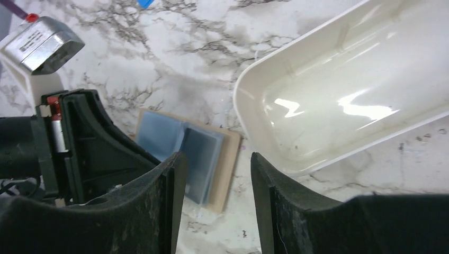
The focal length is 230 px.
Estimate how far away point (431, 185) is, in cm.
21.5
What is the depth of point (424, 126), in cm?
21.8
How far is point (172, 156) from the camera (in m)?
0.135
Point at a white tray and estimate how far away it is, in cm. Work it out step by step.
Position in the image: (350, 87)
Edge pixels: (328, 21), (378, 142)
Apparent size = √((378 − 328)² + (142 − 21)²) = 131 px
Physical size ≈ 13.4 cm
Depth = focal length × physical size ÷ apparent size = 230 × 13.4 ÷ 131 = 23.5 cm
